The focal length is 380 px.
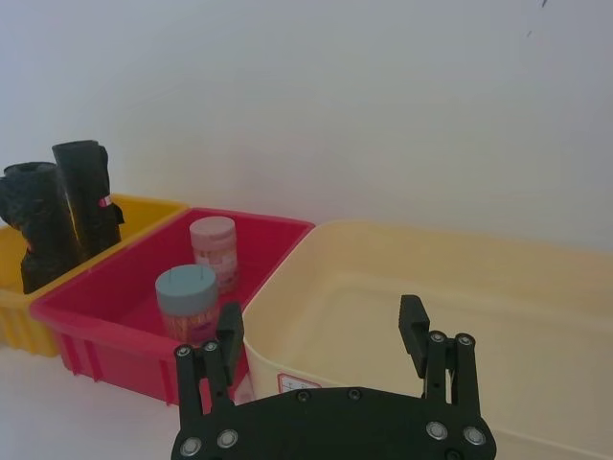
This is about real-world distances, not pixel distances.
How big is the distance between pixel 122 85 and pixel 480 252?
530 mm

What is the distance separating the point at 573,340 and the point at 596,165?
0.182 meters

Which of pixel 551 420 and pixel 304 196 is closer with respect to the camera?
pixel 551 420

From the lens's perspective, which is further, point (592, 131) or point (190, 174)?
point (190, 174)

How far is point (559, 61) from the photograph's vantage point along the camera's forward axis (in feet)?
1.192

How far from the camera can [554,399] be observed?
0.305m

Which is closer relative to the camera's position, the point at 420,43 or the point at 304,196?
the point at 420,43

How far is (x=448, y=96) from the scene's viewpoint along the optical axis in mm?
410

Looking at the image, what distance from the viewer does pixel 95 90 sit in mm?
560

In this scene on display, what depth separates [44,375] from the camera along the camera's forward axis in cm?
32.4

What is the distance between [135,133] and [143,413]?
0.422 meters

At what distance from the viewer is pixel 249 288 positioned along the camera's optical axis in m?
0.442

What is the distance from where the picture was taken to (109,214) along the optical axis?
45.5cm

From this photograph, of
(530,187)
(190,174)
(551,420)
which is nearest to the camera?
(551,420)

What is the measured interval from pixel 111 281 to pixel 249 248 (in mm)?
163

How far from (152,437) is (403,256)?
304mm

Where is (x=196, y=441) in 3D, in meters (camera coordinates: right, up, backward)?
(-0.031, -0.058, -0.103)

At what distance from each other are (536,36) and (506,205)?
176 mm

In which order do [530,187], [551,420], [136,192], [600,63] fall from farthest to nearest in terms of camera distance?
[136,192] > [530,187] > [600,63] > [551,420]

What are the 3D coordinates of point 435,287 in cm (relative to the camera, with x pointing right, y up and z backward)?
(14.7, -6.7, -43.4)

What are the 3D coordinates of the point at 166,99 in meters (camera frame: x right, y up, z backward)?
(-0.200, 0.185, -0.528)

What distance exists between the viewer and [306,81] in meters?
0.456

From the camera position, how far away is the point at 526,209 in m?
0.431
